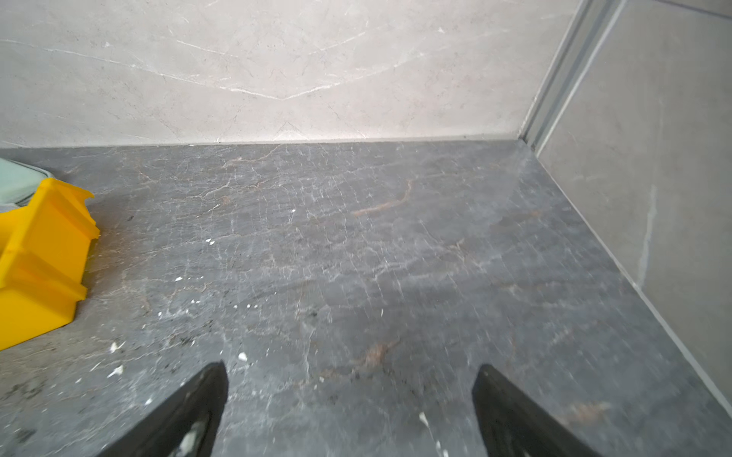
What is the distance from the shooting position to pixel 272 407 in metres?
0.207

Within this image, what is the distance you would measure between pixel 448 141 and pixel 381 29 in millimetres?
193

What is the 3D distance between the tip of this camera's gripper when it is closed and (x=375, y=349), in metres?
0.150

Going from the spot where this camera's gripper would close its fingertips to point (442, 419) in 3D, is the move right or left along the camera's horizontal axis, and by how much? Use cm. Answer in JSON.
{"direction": "right", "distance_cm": 7.2}

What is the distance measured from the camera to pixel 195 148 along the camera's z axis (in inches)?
17.70

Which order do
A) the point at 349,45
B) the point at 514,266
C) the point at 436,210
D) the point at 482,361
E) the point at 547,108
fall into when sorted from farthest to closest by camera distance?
the point at 547,108 > the point at 349,45 > the point at 436,210 > the point at 514,266 > the point at 482,361

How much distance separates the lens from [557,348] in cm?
22.8

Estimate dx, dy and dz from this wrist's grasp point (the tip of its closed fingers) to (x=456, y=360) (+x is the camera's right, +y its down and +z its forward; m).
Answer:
(0.093, 0.059, 0.130)

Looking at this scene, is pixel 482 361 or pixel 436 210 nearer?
pixel 482 361

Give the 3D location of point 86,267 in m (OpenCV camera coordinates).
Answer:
(-0.310, 0.044, 0.299)

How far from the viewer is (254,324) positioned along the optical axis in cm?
25.1

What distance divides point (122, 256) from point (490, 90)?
0.564 m

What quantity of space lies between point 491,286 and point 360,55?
0.347 m

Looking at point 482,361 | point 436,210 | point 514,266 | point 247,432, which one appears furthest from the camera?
point 436,210

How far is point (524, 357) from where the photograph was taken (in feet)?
0.735

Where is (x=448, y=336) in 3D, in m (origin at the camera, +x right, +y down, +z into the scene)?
(0.090, 0.095, 0.238)

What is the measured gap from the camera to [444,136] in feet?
1.537

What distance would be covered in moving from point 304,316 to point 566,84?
0.487m

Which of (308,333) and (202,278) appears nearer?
(308,333)

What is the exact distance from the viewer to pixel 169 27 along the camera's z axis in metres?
0.370

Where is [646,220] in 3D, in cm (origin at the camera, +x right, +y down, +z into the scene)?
(34.4, -0.7, 29.9)

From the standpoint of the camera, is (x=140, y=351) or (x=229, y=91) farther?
(x=229, y=91)

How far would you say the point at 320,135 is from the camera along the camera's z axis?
0.472 meters

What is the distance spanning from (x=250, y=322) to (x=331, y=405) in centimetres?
10.6

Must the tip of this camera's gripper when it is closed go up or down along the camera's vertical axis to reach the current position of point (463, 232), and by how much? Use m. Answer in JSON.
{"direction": "up", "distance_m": 0.044}

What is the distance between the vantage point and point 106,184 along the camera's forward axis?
0.396 m

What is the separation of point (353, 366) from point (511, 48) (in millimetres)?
453
